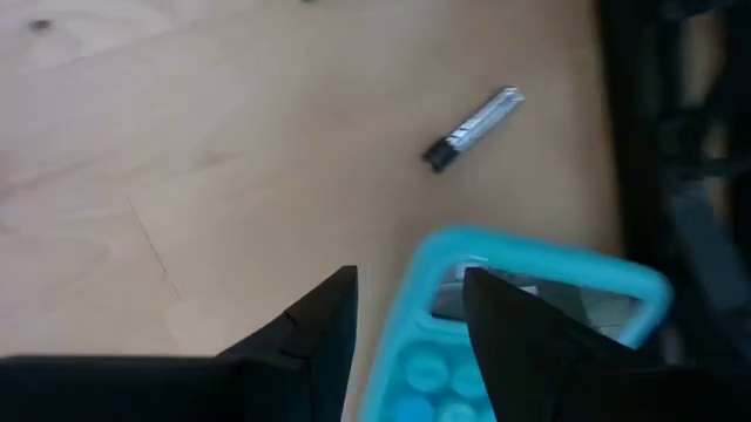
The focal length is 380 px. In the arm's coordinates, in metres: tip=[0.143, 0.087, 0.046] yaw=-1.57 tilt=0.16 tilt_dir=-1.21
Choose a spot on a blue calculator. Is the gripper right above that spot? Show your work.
Blue calculator: pixel (427, 369)
Spot straight below the gripper: (382, 218)
Error right in the picture ≈ 0.017 m
Error up in the picture ≈ -0.061 m
Picture right, in the arm's axes = (cos(yaw), sin(yaw)) = (cos(-1.57), sin(-1.57)) = (0.001, -1.000)
Picture up, in the arm's axes = (-sin(yaw), cos(yaw)) = (1.000, 0.001)
Move = error right × picture right + error up × picture up = 0.017 × (0.001, -1.000) + (-0.061) × (1.000, 0.001) = (-0.061, -0.017) m
Goal = tip + move = (0.143, 0.087) + (-0.061, -0.017) = (0.082, 0.070) m
Distance to move = √((-0.061)² + (-0.017)²) = 0.063 m
Lined up (within 0.02 m)? 0.063 ≥ 0.02, so no
